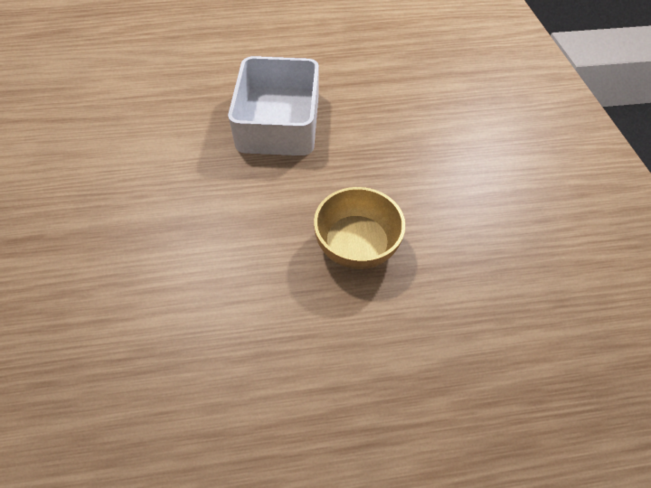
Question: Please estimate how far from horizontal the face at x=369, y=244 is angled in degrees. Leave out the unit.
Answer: 0

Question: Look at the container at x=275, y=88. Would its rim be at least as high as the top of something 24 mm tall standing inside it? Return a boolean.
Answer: true

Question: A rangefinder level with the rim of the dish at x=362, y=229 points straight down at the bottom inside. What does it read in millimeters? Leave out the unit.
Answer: 25

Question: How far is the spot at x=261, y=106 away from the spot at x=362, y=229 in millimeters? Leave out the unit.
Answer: 185

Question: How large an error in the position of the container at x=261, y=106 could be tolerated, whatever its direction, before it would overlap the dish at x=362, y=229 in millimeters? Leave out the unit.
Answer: 75

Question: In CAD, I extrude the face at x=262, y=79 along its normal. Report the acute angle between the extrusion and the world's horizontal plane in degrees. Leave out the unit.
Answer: 0

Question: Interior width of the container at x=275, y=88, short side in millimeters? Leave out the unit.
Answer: 71

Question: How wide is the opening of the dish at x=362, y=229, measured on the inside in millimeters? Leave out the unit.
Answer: 66

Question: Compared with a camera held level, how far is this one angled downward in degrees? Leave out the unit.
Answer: 57

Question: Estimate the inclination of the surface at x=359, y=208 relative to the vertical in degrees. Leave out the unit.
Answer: 30

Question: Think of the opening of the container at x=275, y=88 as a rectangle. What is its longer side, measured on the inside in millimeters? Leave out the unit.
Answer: 93

